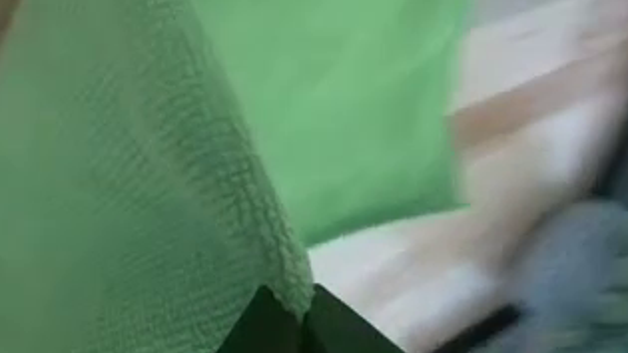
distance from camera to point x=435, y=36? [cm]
27.2 centimeters
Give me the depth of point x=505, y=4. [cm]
31.1 centimeters
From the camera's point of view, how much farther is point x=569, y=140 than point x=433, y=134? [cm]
14.2 centimeters
